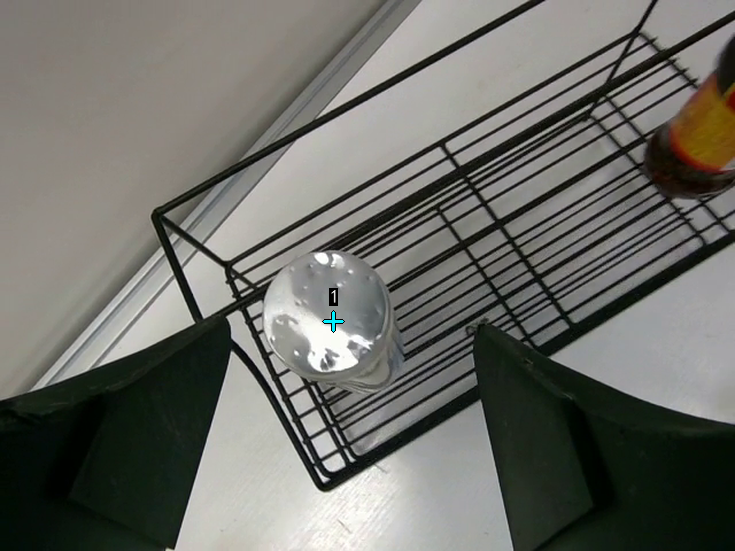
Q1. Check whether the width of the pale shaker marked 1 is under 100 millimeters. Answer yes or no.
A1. yes

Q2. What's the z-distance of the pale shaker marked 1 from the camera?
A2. 201 millimeters

